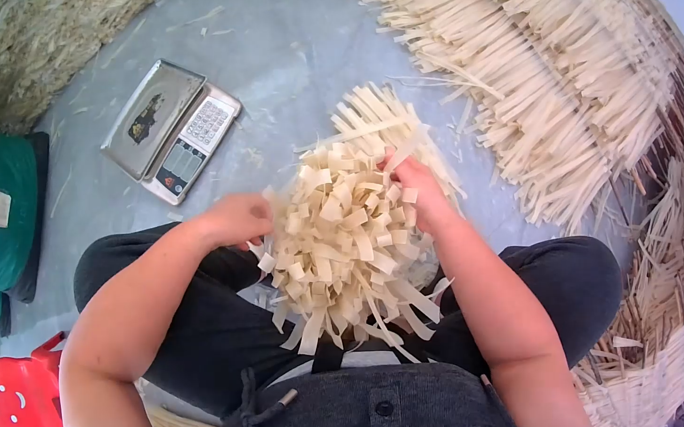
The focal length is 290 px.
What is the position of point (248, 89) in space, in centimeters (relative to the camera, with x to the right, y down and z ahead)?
(-27.2, -36.7, 76.6)

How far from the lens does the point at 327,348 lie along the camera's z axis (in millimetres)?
332

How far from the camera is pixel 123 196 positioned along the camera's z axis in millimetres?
729

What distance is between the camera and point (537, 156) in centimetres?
72.2

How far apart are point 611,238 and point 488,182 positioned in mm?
643

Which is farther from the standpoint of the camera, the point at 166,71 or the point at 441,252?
the point at 166,71

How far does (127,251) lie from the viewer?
0.29 meters

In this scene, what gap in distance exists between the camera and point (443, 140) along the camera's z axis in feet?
2.52

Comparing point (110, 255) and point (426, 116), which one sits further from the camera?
point (426, 116)

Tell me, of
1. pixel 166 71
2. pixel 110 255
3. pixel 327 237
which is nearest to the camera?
pixel 110 255

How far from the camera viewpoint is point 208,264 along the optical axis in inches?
16.22

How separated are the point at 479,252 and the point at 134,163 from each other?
2.657 ft

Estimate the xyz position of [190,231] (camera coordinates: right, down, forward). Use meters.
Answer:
(-0.156, 0.017, 0.268)

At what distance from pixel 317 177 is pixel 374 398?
9.62 inches

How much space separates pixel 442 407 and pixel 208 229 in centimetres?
27.8

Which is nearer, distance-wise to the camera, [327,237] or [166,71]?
[327,237]

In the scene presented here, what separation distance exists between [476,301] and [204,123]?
0.74 metres

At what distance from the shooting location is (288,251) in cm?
38.2

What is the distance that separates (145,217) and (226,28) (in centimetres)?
69.2

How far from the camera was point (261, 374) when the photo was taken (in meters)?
0.31

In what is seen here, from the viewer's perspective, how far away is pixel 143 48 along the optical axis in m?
0.79

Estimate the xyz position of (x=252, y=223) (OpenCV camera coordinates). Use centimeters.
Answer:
(-11.0, 1.2, 34.4)

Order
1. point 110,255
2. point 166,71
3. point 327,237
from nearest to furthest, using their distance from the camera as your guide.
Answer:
1. point 110,255
2. point 327,237
3. point 166,71
